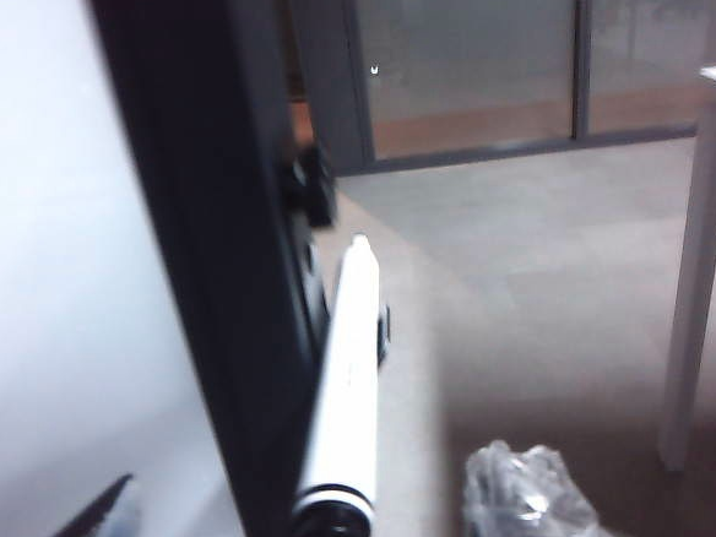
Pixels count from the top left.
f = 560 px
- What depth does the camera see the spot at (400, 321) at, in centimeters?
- 173.0 cm.
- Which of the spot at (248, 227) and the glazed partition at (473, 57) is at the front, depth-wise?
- The spot at (248, 227).
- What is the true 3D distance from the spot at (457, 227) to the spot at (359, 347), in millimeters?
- 2165 mm.
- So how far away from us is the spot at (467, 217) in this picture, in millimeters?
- 2336 mm.
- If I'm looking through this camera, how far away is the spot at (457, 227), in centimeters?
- 226.3 cm.
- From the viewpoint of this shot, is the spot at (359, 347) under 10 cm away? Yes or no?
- No.
